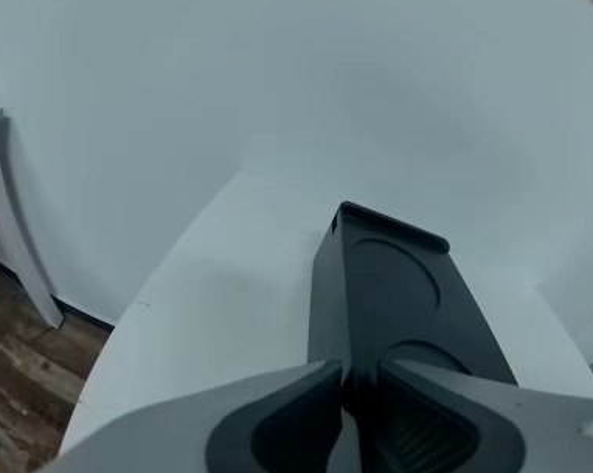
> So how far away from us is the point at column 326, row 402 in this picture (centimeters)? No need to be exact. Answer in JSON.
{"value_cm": 8}
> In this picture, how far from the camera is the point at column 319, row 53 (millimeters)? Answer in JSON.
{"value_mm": 251}
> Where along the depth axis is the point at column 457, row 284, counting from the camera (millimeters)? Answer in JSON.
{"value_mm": 168}
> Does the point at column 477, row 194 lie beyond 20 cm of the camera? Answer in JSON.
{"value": true}
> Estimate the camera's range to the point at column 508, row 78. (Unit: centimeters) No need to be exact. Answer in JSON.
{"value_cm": 20}
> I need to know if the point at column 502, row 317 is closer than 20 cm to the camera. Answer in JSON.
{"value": false}
